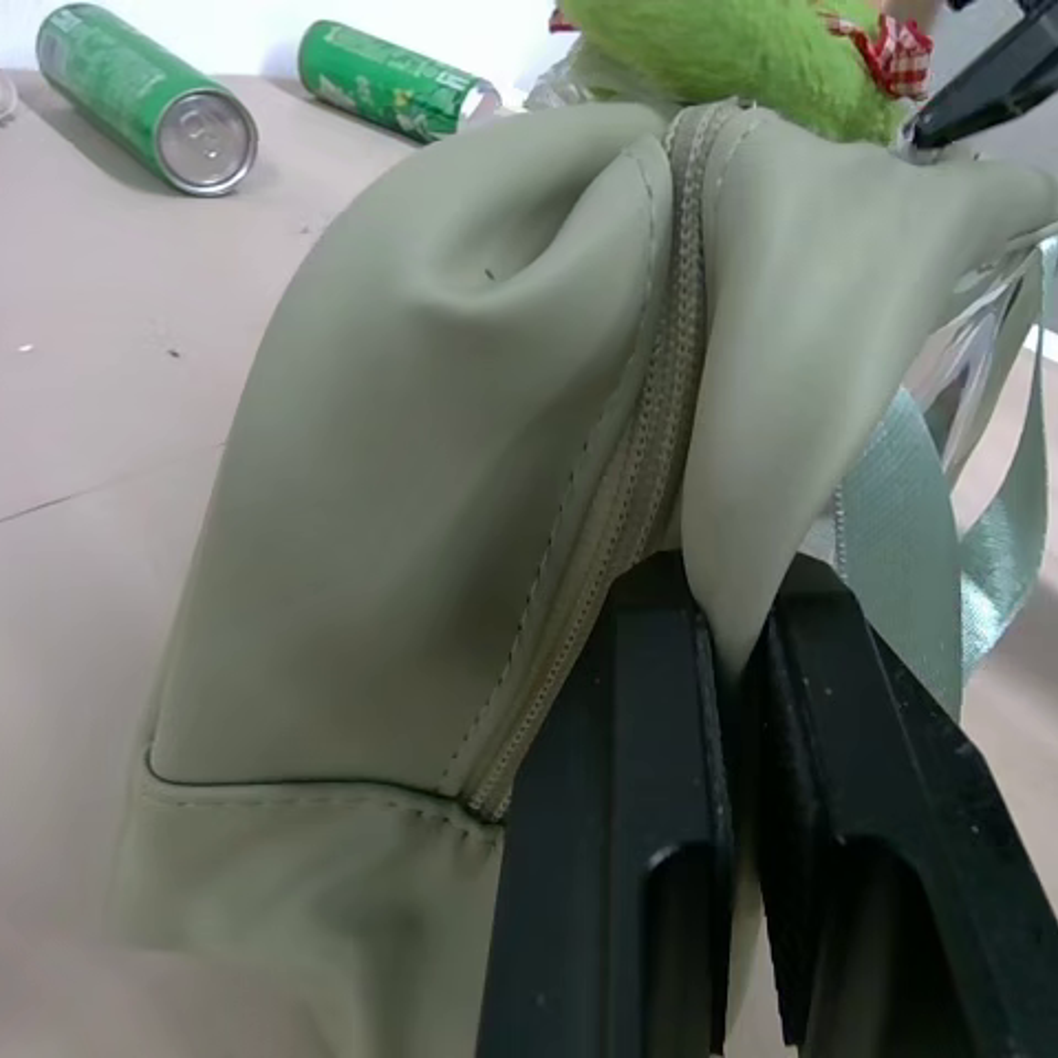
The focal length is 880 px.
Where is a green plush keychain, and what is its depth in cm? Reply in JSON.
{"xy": [834, 65], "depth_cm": 13.5}
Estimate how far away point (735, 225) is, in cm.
8.6
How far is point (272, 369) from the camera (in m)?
0.088
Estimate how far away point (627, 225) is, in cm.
8.6
